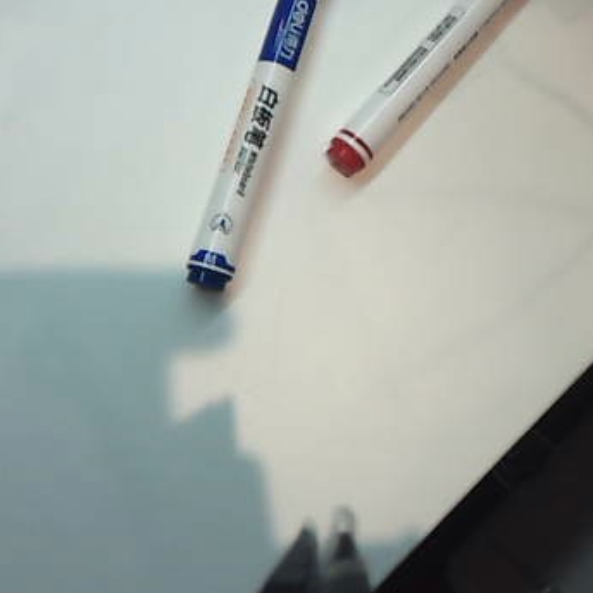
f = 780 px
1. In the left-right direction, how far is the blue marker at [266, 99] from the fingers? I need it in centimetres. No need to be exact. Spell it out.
left: four centimetres
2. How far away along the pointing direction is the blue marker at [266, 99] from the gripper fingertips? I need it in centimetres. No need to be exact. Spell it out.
twenty centimetres
